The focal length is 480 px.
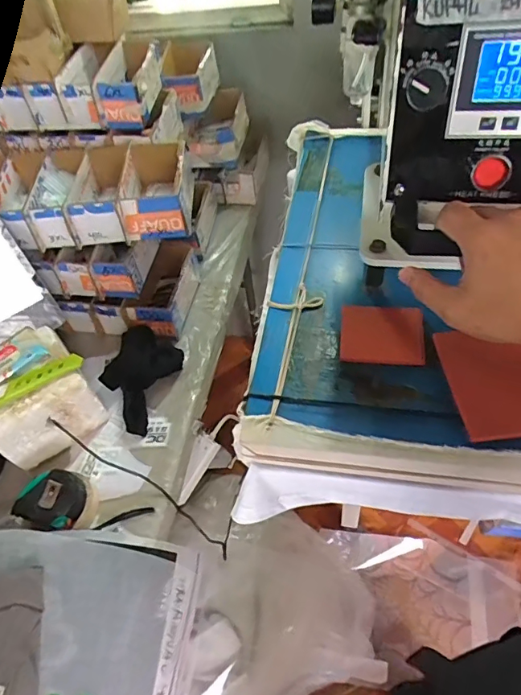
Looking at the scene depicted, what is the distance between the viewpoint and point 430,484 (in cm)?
50.1

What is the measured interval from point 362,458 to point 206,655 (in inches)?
23.11

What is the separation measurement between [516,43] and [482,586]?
4.000 feet

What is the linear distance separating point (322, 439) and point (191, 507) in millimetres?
643

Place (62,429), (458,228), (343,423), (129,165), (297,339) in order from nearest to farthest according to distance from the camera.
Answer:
1. (458,228)
2. (343,423)
3. (297,339)
4. (62,429)
5. (129,165)

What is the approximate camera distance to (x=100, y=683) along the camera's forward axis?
0.52 meters

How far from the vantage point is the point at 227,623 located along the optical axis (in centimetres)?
87.8

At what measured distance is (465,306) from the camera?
1.130 feet

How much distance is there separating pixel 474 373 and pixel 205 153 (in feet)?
2.28

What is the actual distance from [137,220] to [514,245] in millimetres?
537

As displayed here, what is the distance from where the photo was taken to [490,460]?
1.490ft

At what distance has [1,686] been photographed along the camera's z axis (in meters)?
0.46

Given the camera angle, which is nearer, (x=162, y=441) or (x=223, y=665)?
(x=162, y=441)

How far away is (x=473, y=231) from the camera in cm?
34.4

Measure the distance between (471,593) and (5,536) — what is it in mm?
1081

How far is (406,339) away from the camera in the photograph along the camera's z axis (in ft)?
1.76

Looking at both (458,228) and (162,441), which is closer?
(458,228)

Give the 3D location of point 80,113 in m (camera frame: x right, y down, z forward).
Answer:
(-0.291, -0.379, 0.785)

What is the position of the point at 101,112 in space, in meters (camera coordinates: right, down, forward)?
(-0.256, -0.380, 0.781)

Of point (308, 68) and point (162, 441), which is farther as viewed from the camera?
point (308, 68)

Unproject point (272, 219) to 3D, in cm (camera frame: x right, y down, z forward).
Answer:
(3.2, -32.4, 122.4)

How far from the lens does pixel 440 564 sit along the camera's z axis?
1216mm

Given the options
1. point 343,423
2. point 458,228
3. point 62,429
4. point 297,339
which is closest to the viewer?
point 458,228
